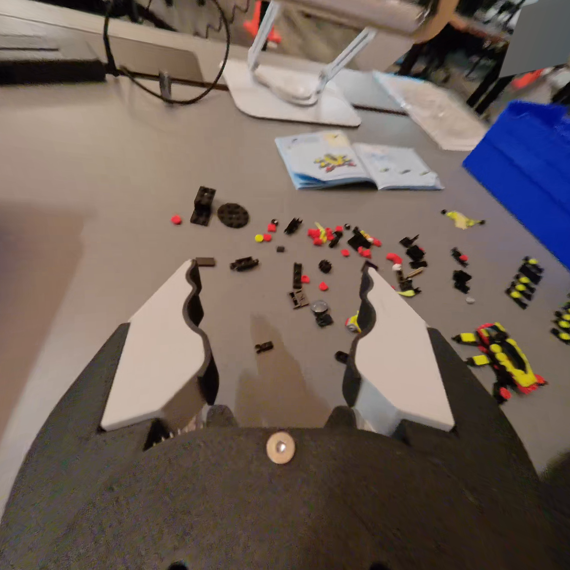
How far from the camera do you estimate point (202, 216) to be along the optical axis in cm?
23.6

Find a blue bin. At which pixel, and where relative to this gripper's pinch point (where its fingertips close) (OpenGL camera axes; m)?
(524,172), offset (0.375, 0.161, -0.222)

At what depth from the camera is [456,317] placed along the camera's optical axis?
10.22 inches

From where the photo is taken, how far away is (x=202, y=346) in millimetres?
78

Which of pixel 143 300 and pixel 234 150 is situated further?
pixel 234 150

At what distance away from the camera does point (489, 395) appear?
65mm

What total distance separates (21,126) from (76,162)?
0.231 ft

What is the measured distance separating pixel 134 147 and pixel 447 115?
0.67 meters

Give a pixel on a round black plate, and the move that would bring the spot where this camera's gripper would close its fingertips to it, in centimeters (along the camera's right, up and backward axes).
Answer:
[233, 215], offset (-5.4, 5.8, -9.5)

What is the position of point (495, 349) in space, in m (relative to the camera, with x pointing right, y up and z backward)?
(0.199, -0.061, -0.226)

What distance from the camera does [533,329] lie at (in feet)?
0.92

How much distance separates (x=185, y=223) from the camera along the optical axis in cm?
23.1

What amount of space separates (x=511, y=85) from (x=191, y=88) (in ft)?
16.93

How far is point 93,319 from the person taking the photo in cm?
17.1

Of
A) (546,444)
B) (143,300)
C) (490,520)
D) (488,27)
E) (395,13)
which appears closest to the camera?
(490,520)

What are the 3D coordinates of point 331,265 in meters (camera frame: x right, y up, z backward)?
(0.047, 0.020, -0.242)

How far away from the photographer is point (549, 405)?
0.23m

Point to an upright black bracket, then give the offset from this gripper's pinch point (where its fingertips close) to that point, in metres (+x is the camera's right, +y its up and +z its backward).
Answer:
[202,205], offset (-0.080, 0.063, -0.082)

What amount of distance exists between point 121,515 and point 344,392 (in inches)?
2.64

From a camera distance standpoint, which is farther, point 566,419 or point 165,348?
point 566,419
